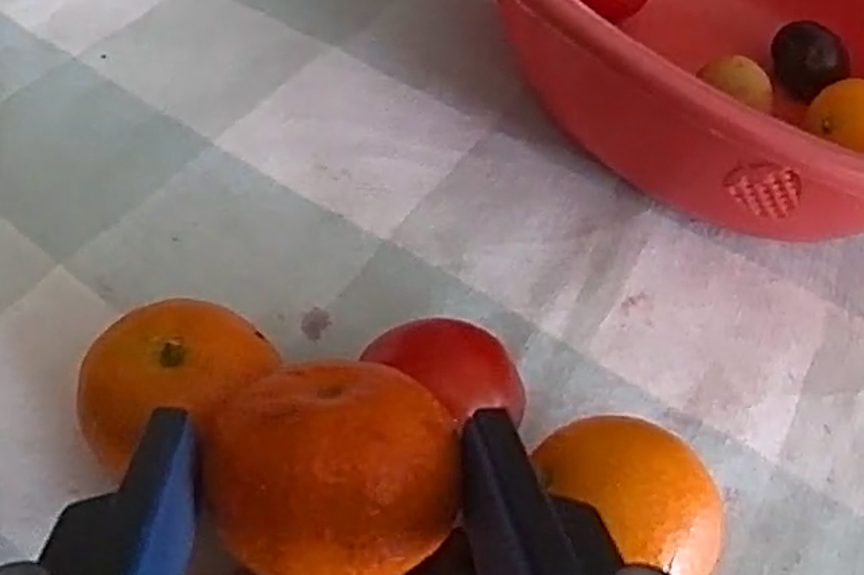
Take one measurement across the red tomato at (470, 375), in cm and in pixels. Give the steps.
True size ≈ 2.8 cm
Opposite edges: (397, 327), (523, 411)
Size in the image = √((523 − 397)² + (411 − 327)²) = 151 px
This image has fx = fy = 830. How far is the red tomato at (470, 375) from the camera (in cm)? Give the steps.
Distance = focal length × true size ÷ size in the image = 830 × 2.8 ÷ 151 = 15.4 cm
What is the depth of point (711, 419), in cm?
17.0
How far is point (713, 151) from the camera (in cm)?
16.6
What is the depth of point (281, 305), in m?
0.184
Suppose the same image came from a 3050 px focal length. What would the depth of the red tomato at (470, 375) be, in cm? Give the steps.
Distance = focal length × true size ÷ size in the image = 3050 × 2.8 ÷ 151 = 56.6 cm
